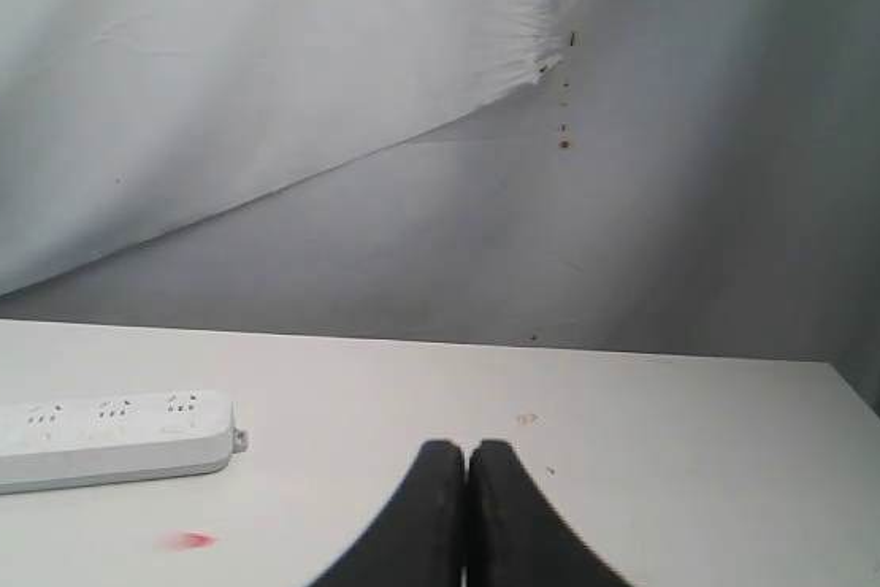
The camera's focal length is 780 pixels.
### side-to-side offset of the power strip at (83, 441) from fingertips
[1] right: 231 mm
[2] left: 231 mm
[2] left: 231 mm

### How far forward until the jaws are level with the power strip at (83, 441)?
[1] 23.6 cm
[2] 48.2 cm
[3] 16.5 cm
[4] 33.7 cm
[4] 33.7 cm

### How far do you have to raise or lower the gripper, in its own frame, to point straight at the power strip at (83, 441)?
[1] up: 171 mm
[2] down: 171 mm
[2] down: 171 mm

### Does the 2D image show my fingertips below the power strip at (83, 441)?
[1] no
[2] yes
[2] yes

